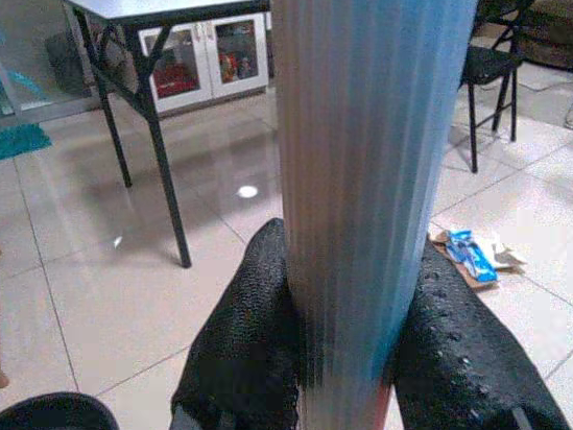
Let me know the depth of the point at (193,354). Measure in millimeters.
roughly 65 mm
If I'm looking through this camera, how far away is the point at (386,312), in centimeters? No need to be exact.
roughly 6 cm
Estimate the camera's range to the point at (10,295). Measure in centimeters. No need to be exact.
roughly 115 cm
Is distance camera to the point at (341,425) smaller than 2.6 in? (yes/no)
no
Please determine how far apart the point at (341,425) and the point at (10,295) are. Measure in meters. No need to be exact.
roughly 1.30 m
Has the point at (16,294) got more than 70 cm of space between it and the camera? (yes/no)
yes
